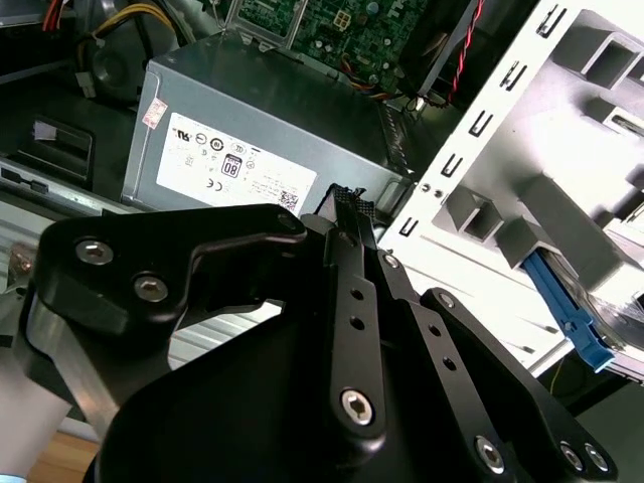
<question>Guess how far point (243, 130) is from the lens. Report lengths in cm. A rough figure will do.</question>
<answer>About 20 cm.</answer>
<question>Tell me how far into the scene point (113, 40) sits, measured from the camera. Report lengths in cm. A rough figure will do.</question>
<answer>31 cm, roughly.</answer>
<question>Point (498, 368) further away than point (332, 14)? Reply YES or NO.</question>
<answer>NO</answer>
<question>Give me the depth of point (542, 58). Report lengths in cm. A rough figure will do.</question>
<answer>16 cm or so.</answer>
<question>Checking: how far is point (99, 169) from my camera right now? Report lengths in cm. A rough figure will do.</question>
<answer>25 cm.</answer>
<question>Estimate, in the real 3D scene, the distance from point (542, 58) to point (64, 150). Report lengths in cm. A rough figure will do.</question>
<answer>Roughly 23 cm.</answer>
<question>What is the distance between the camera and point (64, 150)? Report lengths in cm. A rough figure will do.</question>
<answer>It's roughly 21 cm from the lens.</answer>
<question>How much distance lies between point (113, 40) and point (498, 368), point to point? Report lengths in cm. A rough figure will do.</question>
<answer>The distance is about 36 cm.</answer>
